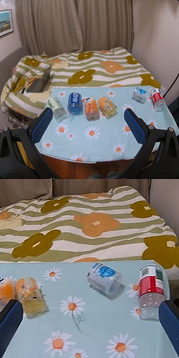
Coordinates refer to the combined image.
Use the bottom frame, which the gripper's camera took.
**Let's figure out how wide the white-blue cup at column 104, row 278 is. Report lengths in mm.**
About 83 millimeters.

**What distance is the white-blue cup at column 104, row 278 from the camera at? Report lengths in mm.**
About 381 millimeters.

